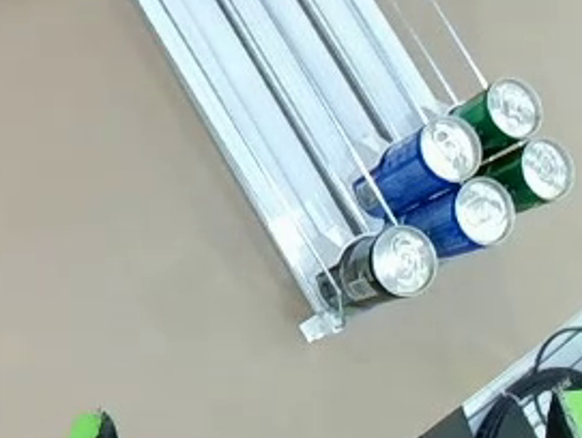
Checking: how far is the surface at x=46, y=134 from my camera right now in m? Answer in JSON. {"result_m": 0.620}
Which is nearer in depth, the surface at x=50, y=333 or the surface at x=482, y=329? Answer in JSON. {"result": "surface at x=50, y=333"}
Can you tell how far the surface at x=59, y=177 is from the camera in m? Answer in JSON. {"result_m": 0.616}
